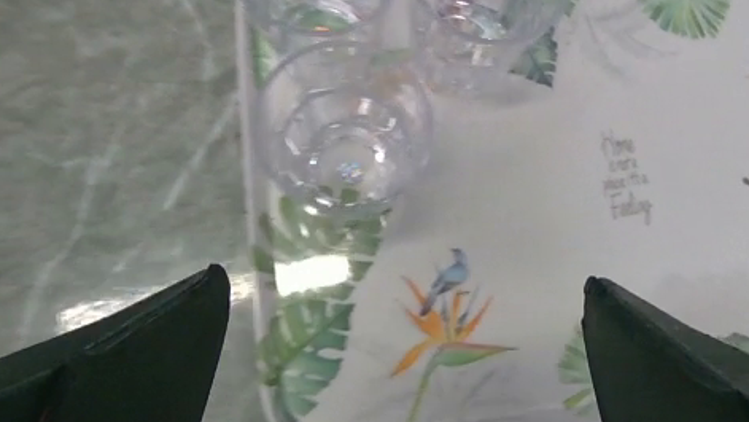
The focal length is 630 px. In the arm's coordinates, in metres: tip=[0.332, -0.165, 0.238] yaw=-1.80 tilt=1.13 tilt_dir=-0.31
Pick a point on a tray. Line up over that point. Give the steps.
Tray: at (686, 242)
Where the gripper would land: (351, 331)
Offset right in the image ≈ 0.210 m
Offset up in the image ≈ 0.061 m
Image right, in the arm's axes = (cos(yaw), sin(yaw)) = (cos(-1.80), sin(-1.80)) = (-0.227, -0.974)
Image up, in the arm's axes = (-sin(yaw), cos(yaw)) = (0.974, -0.227)
Move = offset right · image right + offset up · image up = 0.210 · (-0.227, -0.974) + 0.061 · (0.974, -0.227) = (0.012, -0.218) m
Target = tip + move = (0.332, -0.165) + (0.012, -0.218) = (0.344, -0.383) m
Distance to move = √(0.012² + (-0.218)²) = 0.218 m
Lined up to begin with (within 0.02 m)? 0.218 ≥ 0.02, so no
